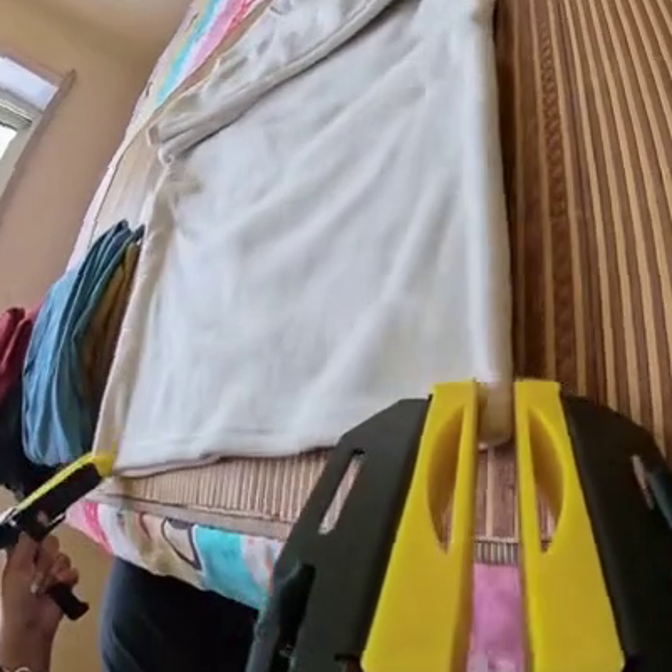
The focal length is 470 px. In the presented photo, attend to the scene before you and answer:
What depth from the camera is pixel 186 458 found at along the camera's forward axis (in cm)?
39.2

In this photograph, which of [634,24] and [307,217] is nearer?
[634,24]

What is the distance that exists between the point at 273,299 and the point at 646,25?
30.8 cm

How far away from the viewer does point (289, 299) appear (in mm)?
339

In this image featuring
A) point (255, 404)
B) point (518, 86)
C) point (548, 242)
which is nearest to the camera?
point (548, 242)

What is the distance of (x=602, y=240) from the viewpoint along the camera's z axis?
0.190 m

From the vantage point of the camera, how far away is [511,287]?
21.8 cm

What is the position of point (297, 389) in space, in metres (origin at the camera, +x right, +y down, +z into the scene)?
(-0.025, 0.033, 0.303)

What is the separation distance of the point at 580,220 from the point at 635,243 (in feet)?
0.108

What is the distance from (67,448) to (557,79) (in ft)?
2.444

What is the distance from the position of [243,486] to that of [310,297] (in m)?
0.142

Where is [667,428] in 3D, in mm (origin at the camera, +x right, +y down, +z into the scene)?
(119, 32, 140)

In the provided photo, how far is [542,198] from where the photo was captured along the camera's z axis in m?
0.223

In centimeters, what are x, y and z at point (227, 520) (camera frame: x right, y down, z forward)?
(-8.6, 13.1, 33.7)

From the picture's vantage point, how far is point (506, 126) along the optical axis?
262mm

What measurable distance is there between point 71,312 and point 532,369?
2.311 ft

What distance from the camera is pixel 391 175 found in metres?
0.299

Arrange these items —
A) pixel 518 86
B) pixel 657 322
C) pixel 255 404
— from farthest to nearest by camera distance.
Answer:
1. pixel 255 404
2. pixel 518 86
3. pixel 657 322

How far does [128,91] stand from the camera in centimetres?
196.0

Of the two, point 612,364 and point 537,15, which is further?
point 537,15

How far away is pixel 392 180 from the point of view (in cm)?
29.6

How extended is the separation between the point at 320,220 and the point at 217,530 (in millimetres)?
239

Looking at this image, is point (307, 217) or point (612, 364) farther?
point (307, 217)
